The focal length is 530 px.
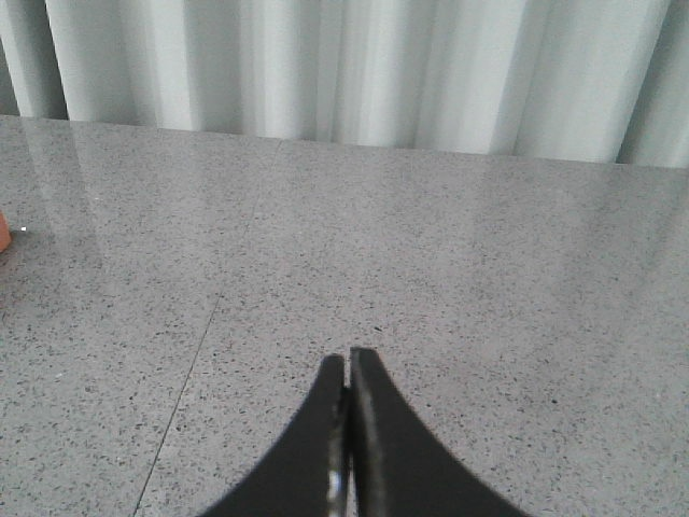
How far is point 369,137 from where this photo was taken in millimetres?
694

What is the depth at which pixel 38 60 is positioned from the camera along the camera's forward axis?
0.669m

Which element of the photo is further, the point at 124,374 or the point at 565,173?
the point at 565,173

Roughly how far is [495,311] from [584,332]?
6.6 centimetres

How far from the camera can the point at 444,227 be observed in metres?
0.524

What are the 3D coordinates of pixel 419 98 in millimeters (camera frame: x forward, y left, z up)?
(686, -101, 190)

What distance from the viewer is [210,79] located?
0.665 meters

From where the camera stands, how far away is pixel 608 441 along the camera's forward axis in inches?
12.67

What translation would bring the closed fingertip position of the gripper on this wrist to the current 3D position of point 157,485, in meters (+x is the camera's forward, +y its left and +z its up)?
(0.162, 0.098, -0.093)

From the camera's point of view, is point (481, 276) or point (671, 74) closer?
point (481, 276)

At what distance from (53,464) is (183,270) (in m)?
0.181

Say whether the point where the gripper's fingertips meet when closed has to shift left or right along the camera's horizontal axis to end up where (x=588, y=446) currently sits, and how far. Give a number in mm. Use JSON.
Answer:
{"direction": "right", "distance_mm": 144}

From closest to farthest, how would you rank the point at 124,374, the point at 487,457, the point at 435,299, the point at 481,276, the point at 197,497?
the point at 197,497
the point at 487,457
the point at 124,374
the point at 435,299
the point at 481,276

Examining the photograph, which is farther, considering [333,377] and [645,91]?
[645,91]

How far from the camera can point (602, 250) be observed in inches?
20.05

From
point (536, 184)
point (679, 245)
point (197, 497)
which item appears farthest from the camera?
point (536, 184)

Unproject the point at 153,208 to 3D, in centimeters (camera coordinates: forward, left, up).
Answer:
(51.9, 18.3, 3.7)

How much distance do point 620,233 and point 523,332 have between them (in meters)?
0.216

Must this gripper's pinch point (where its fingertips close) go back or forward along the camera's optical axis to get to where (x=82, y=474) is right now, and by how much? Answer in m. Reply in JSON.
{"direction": "forward", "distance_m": 0.164}

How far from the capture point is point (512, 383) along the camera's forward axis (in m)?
0.355

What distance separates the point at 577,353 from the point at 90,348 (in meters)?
0.338

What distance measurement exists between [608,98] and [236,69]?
1.522 ft

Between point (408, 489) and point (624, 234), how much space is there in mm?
550

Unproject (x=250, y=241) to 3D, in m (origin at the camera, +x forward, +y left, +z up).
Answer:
(0.480, 0.082, 0.004)

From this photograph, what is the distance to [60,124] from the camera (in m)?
0.678

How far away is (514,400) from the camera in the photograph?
34.3cm

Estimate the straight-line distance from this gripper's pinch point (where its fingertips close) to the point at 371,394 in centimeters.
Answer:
2.5
